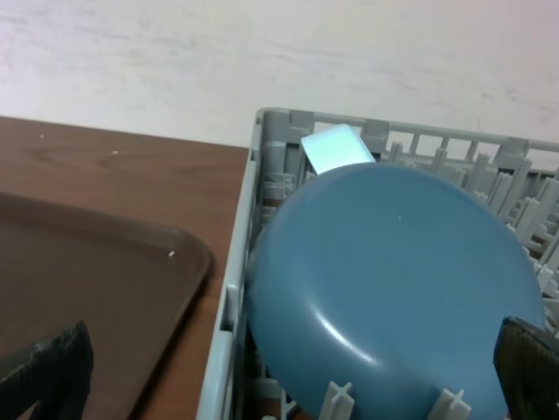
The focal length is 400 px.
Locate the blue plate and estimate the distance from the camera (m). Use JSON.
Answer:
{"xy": [397, 296], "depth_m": 0.206}

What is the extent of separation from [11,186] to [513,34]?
2.146ft

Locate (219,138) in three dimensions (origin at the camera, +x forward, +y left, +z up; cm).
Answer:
(61.3, 9.2, 11.0)

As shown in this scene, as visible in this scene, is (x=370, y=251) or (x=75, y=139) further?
(x=75, y=139)

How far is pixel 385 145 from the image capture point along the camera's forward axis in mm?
495

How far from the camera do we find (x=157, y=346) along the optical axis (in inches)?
11.23

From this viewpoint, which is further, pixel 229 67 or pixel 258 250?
pixel 229 67

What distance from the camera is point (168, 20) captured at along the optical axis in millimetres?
530

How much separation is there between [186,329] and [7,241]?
19.8 centimetres

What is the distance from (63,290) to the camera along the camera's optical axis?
323 millimetres

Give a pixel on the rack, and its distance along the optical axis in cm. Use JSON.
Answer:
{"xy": [274, 124], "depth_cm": 48.4}

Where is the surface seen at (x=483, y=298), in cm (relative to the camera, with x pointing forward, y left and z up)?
(21.6, -11.5, -5.0)

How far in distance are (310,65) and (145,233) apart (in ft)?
1.064

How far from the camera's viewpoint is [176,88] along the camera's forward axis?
576 mm

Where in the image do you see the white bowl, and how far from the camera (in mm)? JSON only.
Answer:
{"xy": [334, 147], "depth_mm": 339}

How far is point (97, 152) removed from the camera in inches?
21.54

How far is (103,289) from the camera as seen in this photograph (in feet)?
1.078

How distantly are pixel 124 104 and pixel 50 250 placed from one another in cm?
30.1

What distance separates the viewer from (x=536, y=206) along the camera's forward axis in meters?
0.439

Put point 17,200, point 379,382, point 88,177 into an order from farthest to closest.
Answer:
1. point 88,177
2. point 17,200
3. point 379,382
